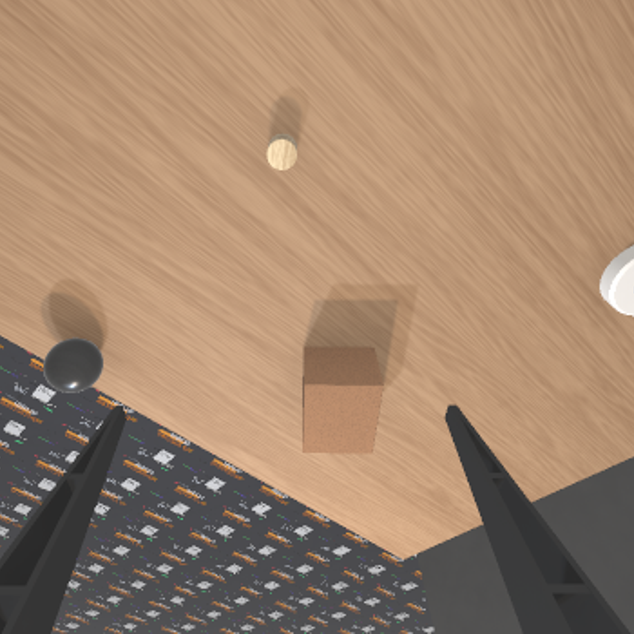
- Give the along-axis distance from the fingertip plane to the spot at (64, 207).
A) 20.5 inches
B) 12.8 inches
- B
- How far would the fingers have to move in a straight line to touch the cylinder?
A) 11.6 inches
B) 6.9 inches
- A
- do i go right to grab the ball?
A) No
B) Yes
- A
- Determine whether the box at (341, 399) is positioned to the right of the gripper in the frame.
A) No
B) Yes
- B
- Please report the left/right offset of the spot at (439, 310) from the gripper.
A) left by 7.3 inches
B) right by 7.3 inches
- B
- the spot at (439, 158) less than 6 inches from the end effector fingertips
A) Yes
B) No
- B
